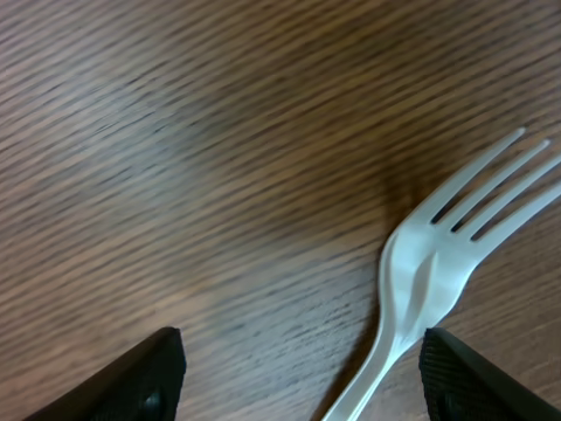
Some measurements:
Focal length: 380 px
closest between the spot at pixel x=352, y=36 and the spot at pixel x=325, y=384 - the spot at pixel x=352, y=36
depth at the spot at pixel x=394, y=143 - 9.7 cm
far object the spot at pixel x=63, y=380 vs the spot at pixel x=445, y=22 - the spot at pixel x=63, y=380
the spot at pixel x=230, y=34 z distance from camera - 9.2 cm
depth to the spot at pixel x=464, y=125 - 9.4 cm
